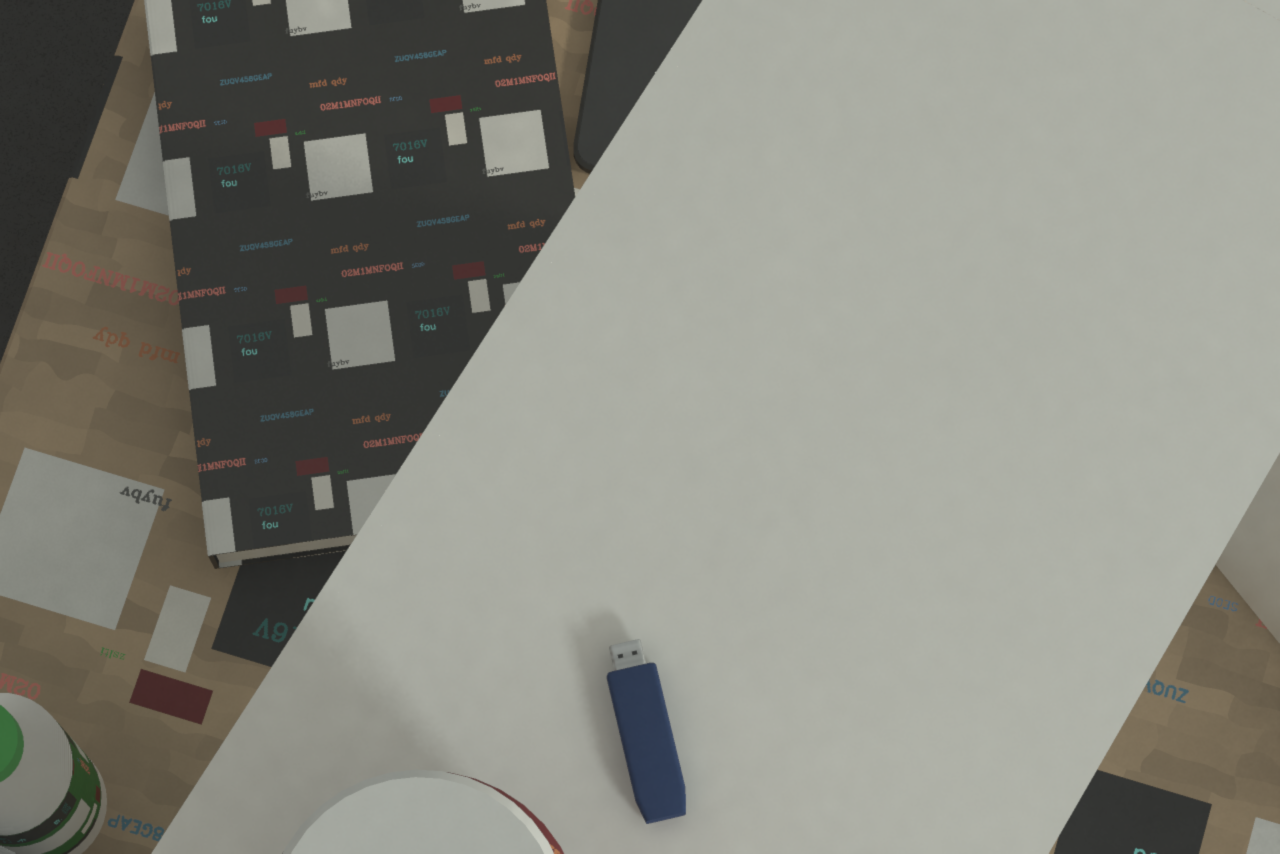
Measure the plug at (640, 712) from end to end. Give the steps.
True span: about 4.6 cm
Edge pixels: (624, 642), (666, 819)
Span in pixels = sqrt((666 - 624)^2 + (819 - 642)^2) = 182 px
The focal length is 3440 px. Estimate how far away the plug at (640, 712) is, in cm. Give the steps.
Distance = focal length * true span / span in pixels = 3440 * 4.6 / 182 = 86.9 cm
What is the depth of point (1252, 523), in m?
1.30
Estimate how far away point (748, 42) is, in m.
0.92
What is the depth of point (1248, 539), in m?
1.32
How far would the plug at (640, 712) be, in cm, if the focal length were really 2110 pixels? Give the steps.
Distance = focal length * true span / span in pixels = 2110 * 4.6 / 182 = 53.3 cm
